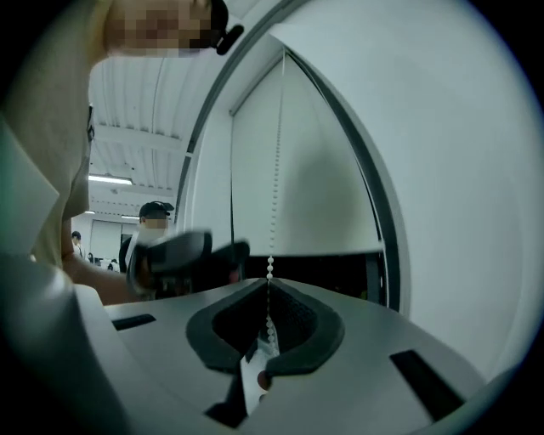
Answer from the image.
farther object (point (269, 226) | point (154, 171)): point (154, 171)
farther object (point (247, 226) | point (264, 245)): point (247, 226)
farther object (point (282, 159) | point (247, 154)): point (247, 154)
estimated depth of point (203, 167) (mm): 797
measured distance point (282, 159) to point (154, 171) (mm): 3063
